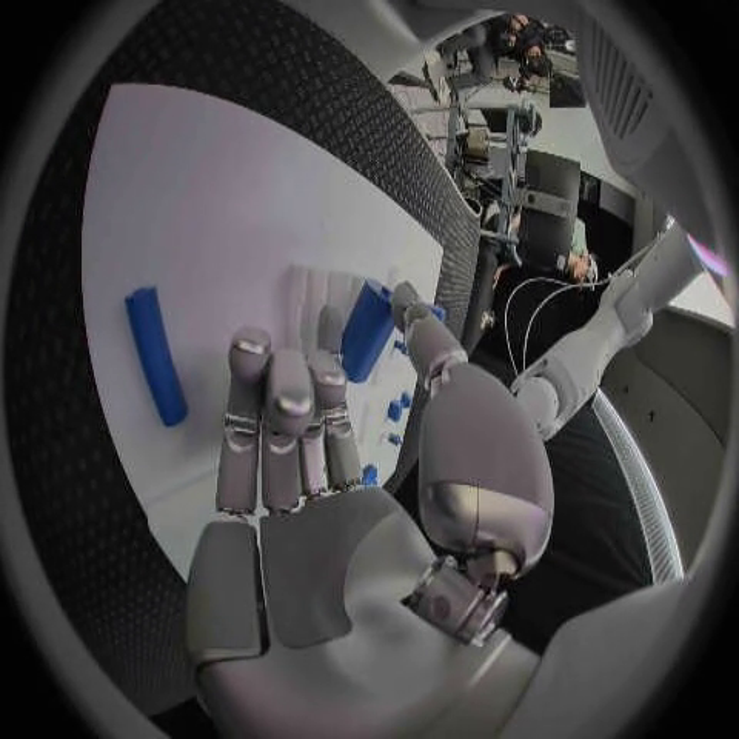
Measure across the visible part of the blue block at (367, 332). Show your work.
Actual size ~ 3.1 cm
Endpoints: (347, 324), (387, 341)
Apparent size = sqrt((387 - 347)**2 + (341 - 324)**2) = 43 px
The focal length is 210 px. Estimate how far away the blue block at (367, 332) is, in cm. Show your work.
Distance = focal length * actual size / apparent size = 210 * 3.1 / 43 = 15.1 cm
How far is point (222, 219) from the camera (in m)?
0.08
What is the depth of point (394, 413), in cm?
27.7
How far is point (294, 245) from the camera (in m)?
0.11
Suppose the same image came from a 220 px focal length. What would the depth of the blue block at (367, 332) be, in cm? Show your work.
Distance = focal length * actual size / apparent size = 220 * 3.1 / 43 = 15.9 cm
